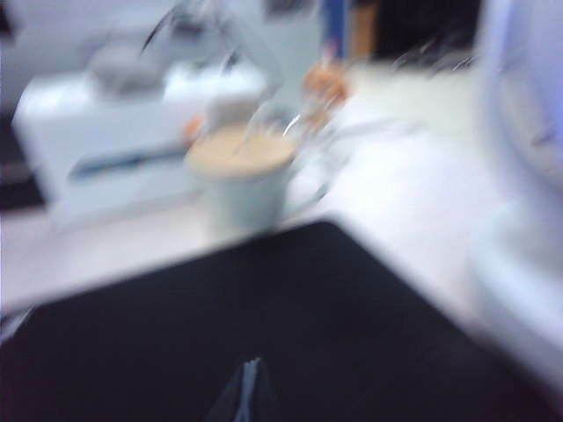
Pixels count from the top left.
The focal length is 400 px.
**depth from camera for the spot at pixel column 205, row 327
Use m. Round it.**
about 0.29m

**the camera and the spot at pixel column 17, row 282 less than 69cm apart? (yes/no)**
yes

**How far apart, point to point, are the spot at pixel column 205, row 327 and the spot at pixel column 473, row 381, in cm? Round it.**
about 18cm

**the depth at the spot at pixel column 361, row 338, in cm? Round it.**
about 28cm

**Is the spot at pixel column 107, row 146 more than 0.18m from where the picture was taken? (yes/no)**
yes

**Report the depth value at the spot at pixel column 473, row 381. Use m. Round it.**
about 0.25m

